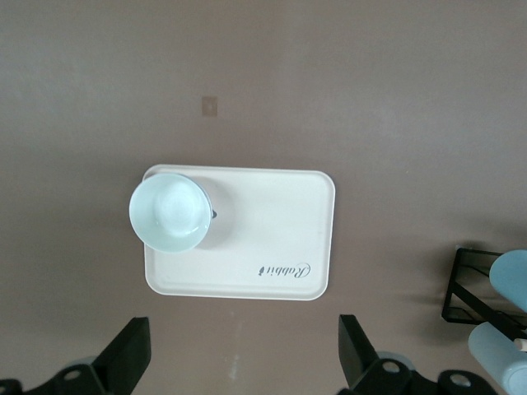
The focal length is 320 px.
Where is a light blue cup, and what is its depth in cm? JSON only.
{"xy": [170, 211], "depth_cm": 50.7}
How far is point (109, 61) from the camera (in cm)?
47.6
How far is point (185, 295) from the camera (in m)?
0.55
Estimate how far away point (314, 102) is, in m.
0.48
